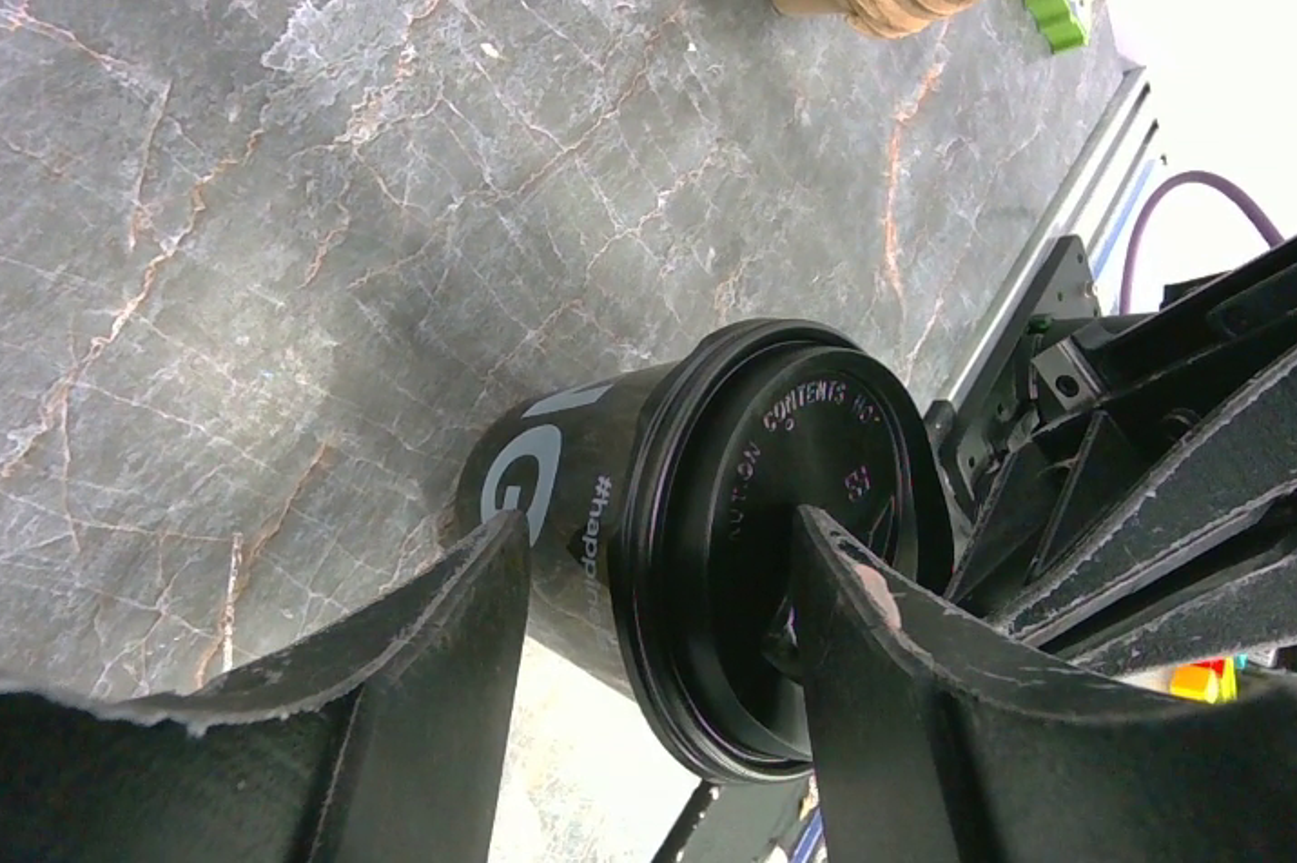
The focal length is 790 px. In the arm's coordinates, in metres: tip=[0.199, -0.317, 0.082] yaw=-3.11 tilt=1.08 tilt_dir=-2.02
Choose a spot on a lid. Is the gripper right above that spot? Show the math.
Lid: at (780, 437)
Going straight down, the gripper lands at: (655, 527)
Offset right in the picture ~ 0.012 m
Offset up in the picture ~ 0.017 m
Picture right, in the arm's axes = (cos(yaw), sin(yaw)) = (cos(-3.11), sin(-3.11)) = (-1.000, -0.032)
Picture up, in the arm's axes = (-sin(yaw), cos(yaw)) = (0.032, -1.000)
Move = offset right * picture right + offset up * picture up = 0.012 * (-1.000, -0.032) + 0.017 * (0.032, -1.000) = (-0.011, -0.017) m
New position = tip + move = (0.199, -0.317) + (-0.011, -0.017) = (0.188, -0.334) m
Distance to move = sqrt((-0.011)**2 + (-0.017)**2) = 0.02025 m
Lined up (within 0.02 m)? 0.02025 >= 0.02, so no
